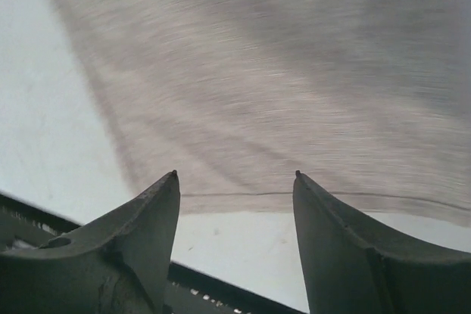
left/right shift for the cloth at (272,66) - 2 centimetres right.
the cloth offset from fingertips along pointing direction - 8 centimetres.
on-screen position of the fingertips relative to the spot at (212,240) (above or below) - Above.
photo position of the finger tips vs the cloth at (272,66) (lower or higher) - Lower.
